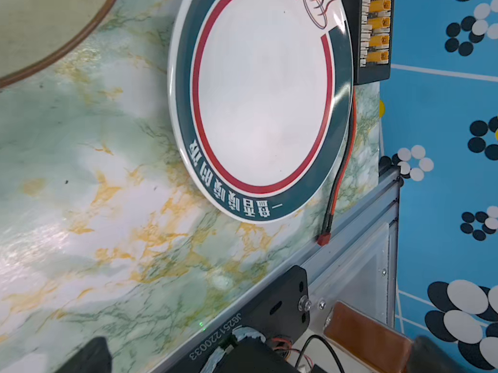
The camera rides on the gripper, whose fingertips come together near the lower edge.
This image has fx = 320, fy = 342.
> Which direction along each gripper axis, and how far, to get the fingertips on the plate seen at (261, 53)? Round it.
0 inches right, then 2 inches up, then 7 inches forward
